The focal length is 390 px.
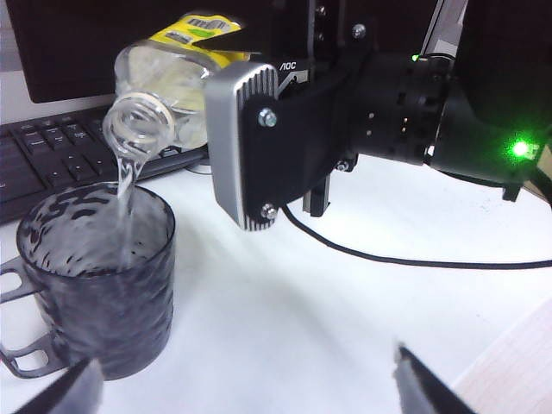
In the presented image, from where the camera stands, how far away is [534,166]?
0.177 metres

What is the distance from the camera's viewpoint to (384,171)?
0.488 metres

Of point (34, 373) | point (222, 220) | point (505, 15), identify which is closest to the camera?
point (505, 15)

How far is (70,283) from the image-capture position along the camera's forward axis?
178 mm

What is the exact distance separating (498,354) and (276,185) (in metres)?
0.248

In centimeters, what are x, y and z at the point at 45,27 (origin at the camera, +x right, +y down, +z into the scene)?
(-18.3, -13.9, 30.1)

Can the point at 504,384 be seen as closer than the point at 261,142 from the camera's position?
No

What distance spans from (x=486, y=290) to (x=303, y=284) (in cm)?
17.0

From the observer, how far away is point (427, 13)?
0.550 m

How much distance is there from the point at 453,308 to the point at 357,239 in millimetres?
101

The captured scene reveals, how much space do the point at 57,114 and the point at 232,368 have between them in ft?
1.093

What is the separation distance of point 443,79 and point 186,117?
0.130m

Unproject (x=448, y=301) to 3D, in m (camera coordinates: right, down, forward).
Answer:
(0.141, 0.080, 0.337)

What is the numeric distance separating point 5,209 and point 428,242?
375mm

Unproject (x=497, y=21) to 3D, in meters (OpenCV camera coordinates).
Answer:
(0.082, -0.071, 0.150)

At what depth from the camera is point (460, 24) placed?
0.756 meters

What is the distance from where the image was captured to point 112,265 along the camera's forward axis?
26.6cm

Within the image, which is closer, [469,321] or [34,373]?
[34,373]

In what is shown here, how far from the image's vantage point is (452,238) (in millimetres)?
405

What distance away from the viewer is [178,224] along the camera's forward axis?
35.3 centimetres

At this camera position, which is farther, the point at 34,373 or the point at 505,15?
the point at 34,373

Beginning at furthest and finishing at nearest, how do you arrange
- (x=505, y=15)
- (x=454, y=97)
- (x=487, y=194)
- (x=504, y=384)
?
(x=487, y=194)
(x=504, y=384)
(x=454, y=97)
(x=505, y=15)

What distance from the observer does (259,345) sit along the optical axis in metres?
0.274
